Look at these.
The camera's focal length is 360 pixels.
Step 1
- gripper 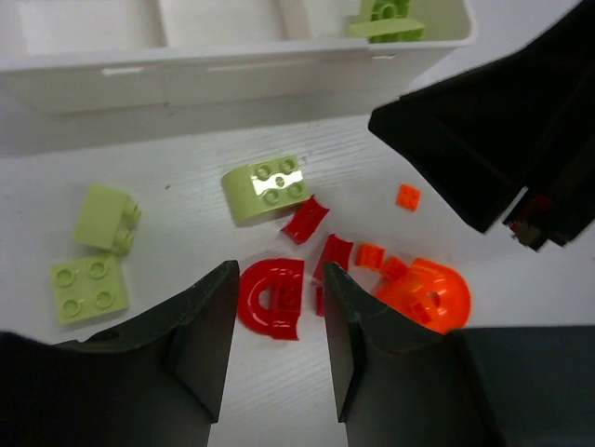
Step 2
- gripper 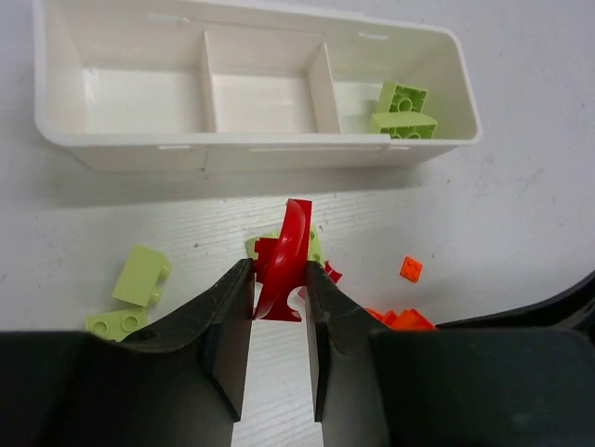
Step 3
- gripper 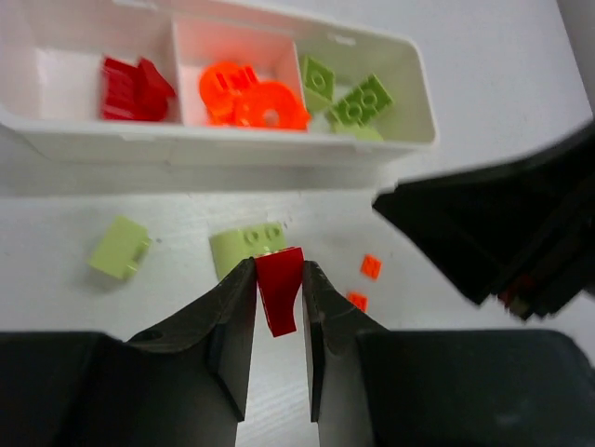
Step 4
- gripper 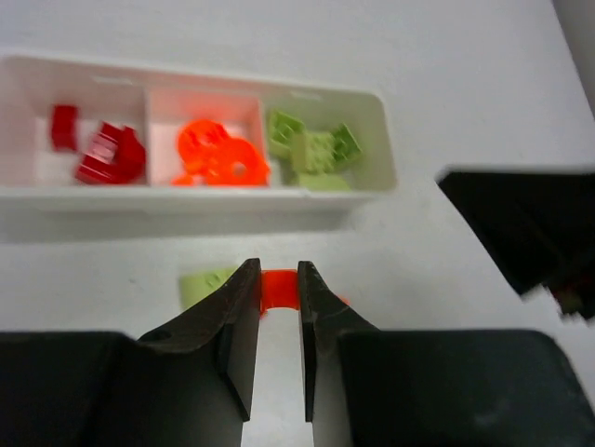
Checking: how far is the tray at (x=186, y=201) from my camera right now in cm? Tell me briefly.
It's 25.1 cm away.
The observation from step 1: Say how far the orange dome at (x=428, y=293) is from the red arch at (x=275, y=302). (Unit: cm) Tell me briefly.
That's roughly 10.1 cm.
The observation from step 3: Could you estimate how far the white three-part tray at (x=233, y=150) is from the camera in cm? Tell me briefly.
Close to 23.2 cm.
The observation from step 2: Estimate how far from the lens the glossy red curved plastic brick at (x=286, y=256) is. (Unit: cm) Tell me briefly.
Maybe 13.7 cm.
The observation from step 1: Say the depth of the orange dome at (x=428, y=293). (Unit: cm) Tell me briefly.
Roughly 23.8 cm from the viewpoint.
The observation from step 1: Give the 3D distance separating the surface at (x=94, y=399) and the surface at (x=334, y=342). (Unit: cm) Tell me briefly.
Best guess: 8.0 cm.
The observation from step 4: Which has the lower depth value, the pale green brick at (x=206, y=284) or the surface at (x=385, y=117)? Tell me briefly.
The pale green brick at (x=206, y=284) is closer.
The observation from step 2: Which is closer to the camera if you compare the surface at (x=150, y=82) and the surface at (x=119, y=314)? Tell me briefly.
The surface at (x=119, y=314) is nearer the lens.
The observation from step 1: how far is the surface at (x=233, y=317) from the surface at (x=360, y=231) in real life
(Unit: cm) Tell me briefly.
roughly 14.1 cm
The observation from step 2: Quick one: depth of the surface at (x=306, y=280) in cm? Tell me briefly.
I'd estimate 14.3 cm.
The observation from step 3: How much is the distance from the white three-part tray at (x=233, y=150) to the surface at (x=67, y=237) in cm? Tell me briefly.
It's about 11.3 cm.
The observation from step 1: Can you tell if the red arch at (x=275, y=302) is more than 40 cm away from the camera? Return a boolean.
False
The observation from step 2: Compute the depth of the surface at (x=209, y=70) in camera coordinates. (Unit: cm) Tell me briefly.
Looks like 23.0 cm.
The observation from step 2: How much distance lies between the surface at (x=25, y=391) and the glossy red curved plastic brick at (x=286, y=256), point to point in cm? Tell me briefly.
Looks like 10.8 cm.
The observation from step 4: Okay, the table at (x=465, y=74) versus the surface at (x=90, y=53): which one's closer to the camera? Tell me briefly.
The surface at (x=90, y=53).
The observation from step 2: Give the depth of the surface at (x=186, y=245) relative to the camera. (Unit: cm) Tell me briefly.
Somewhere near 24.5 cm.
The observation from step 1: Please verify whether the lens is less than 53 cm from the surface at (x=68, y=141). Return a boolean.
True
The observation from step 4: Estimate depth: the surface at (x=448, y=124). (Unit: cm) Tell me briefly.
Approximately 42.4 cm.
